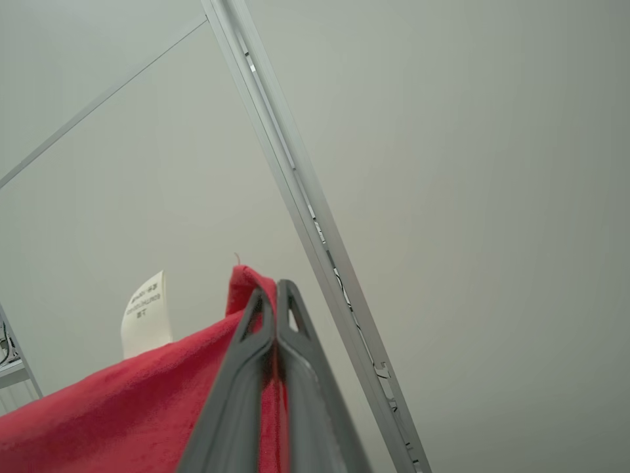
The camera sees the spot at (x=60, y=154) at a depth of 0.71 m.
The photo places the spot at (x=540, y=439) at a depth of 0.57 m.
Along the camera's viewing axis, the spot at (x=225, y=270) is 0.64 m out.
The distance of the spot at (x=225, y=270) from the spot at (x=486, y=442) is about 0.58 m.
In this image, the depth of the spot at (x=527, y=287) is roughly 0.56 m.
